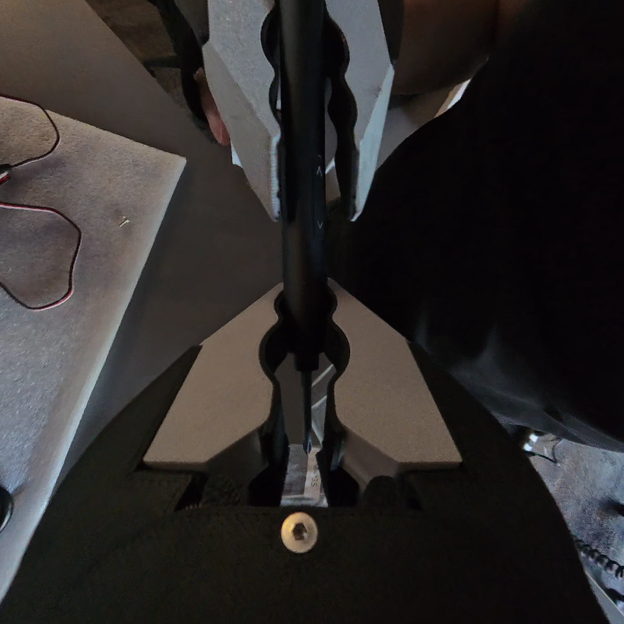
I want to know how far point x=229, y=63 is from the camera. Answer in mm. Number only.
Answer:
108
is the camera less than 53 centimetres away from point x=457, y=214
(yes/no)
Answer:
Yes
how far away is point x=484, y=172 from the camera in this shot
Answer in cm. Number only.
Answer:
22
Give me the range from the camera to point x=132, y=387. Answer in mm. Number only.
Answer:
194
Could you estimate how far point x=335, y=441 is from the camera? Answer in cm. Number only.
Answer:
7
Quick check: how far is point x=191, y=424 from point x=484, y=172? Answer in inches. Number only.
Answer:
10
